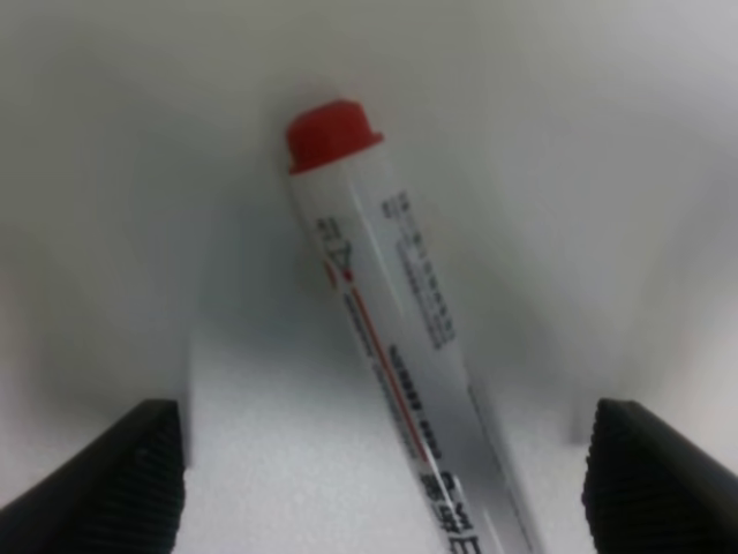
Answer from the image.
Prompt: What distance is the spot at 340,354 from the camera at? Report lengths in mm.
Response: about 122 millimetres

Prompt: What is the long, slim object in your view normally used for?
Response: It looks like a pen or marker, which is used for writing or drawing.

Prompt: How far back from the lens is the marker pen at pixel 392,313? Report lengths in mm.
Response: about 106 millimetres

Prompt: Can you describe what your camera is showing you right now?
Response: A white, pen-like object with a red end and dark printing lies on a pale, blurry surface, running out of view at the bottom. The dark tips of my gripper show at the lower left and lower right.

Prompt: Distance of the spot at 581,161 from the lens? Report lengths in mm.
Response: about 117 millimetres

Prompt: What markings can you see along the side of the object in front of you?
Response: Dark printed characters and a thin red line

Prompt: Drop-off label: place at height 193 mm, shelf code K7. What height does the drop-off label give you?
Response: 193 mm

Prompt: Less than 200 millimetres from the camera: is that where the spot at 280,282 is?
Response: yes

